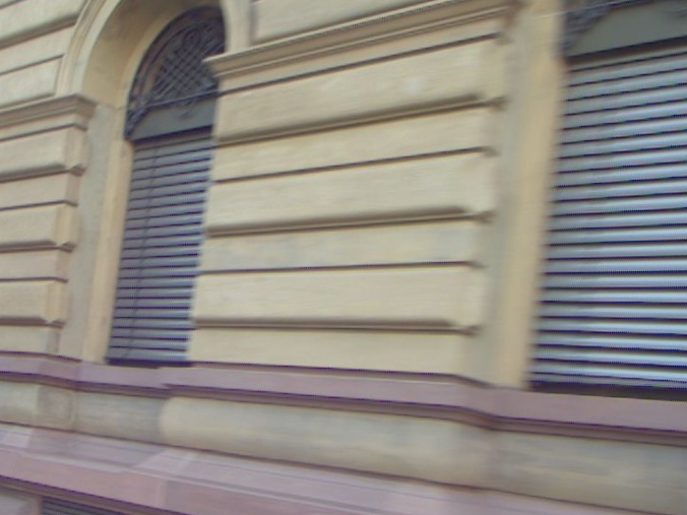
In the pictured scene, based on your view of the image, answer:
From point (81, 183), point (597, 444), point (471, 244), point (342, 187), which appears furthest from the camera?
point (81, 183)

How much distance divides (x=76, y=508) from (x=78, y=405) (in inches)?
37.3

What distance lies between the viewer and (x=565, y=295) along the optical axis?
17.3 feet

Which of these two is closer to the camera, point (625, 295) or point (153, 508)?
point (625, 295)

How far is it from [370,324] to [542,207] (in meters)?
1.00

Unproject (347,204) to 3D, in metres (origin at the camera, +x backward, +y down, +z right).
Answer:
(-5.52, -0.26, 0.00)

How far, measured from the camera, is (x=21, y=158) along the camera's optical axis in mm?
7450

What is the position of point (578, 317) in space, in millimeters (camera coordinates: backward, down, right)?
(-5210, 301, 1121)

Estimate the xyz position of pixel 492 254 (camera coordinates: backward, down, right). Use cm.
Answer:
(-525, 0, 72)

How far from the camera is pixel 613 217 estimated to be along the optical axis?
5.23 m

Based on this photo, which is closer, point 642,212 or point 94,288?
point 642,212

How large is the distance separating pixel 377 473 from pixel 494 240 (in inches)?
48.9

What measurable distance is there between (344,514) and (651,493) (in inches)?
53.4

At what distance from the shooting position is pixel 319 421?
17.4 ft

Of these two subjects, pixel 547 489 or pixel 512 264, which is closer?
pixel 547 489

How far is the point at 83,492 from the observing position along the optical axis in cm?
609

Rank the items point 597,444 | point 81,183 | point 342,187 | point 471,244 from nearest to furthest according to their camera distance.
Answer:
1. point 597,444
2. point 471,244
3. point 342,187
4. point 81,183

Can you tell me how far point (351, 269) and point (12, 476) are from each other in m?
2.91

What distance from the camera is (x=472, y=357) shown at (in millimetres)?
5073

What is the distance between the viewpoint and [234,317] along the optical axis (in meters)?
5.88

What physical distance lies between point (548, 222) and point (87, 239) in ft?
11.2

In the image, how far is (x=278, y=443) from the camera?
5398mm

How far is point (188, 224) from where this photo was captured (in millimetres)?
6948
